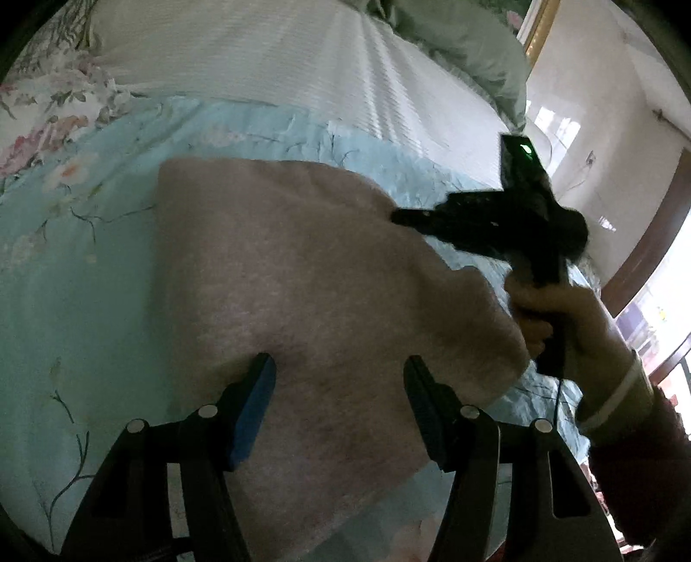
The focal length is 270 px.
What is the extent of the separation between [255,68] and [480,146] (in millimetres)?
617

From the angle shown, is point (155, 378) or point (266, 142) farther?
point (266, 142)

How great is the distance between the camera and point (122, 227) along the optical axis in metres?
0.18

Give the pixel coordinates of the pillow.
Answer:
[468, 52]

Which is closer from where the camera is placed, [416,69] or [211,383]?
[211,383]

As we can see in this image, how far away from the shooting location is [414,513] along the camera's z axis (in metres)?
0.12

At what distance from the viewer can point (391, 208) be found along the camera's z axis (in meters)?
0.25

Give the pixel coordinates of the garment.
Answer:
[311,277]

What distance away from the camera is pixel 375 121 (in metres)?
0.51

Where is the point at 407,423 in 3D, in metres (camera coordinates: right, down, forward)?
(0.035, 0.069, 0.127)

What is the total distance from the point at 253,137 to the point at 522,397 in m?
0.49

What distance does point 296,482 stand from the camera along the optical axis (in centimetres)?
9.7

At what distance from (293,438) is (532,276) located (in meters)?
0.20

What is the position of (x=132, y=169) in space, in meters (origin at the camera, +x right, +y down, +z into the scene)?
(-0.249, -0.147, 0.224)

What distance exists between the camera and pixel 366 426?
12.1cm

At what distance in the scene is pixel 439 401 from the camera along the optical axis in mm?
81

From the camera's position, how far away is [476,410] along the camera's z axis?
0.237 feet

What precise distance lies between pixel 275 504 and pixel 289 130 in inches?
19.42

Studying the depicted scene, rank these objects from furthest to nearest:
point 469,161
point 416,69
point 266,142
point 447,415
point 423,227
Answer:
point 469,161
point 416,69
point 266,142
point 423,227
point 447,415
